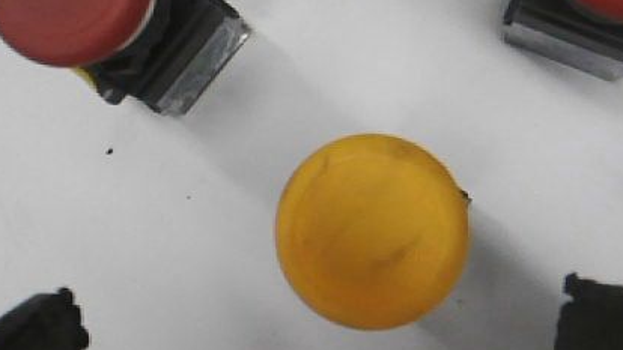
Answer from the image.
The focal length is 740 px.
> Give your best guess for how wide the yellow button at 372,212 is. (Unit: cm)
3.7
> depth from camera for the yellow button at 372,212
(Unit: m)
0.142
